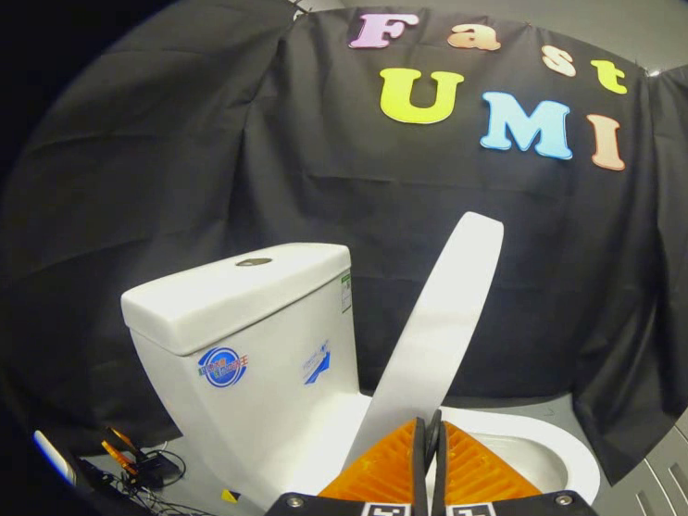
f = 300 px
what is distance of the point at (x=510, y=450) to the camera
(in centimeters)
38.4 centimeters or so.
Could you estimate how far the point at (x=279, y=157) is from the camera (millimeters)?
The point at (x=279, y=157) sits about 1253 millimeters away.
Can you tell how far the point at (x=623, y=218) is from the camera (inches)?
Maybe 34.3 inches.
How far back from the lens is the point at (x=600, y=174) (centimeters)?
89.2 centimeters.
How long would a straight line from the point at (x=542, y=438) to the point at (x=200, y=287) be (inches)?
About 23.6 inches.
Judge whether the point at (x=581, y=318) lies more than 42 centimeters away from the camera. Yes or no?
yes
